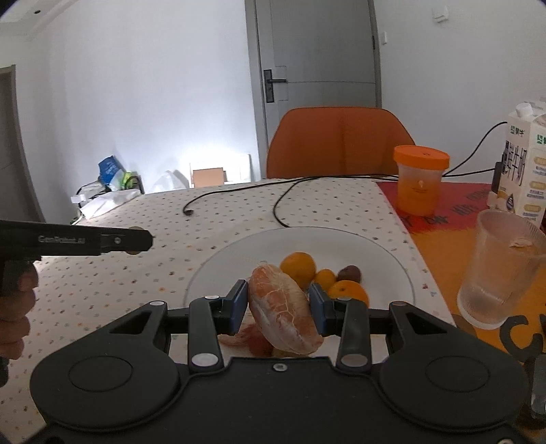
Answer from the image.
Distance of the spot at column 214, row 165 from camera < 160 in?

Yes.

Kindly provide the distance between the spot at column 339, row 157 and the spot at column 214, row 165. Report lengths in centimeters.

Roughly 123.7 cm.

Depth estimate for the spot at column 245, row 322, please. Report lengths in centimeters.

19.7 cm from the camera.

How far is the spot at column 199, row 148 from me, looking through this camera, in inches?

Close to 67.7 in.

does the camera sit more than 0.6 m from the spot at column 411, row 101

Yes.

